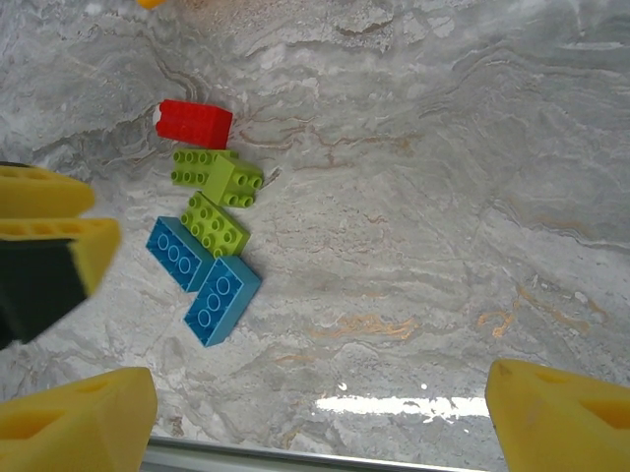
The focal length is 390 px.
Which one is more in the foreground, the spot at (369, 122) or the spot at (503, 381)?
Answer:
Should be the spot at (503, 381).
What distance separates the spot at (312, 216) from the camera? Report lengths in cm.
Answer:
It's roughly 26.6 cm from the lens.
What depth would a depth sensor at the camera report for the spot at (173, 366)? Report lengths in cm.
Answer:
I'd estimate 33.8 cm.
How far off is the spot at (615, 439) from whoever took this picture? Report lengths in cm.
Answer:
I'd say 5.7 cm.
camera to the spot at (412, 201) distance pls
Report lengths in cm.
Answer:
Roughly 23.0 cm from the viewpoint.
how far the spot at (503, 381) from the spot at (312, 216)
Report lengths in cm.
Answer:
approx 19.1 cm
